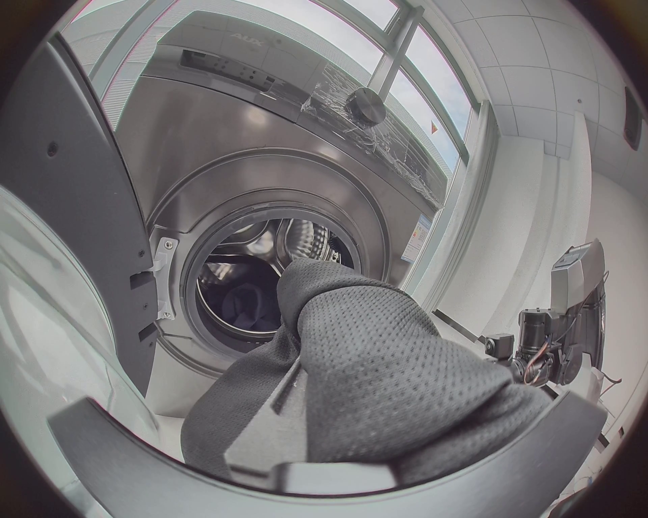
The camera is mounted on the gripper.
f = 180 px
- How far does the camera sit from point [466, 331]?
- roughly 1.691 m
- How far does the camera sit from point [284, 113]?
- roughly 0.167 m
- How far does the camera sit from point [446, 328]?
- roughly 1.821 m
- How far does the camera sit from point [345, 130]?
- roughly 0.203 m
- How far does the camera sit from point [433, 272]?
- roughly 1.715 m
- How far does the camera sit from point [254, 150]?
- roughly 0.178 m
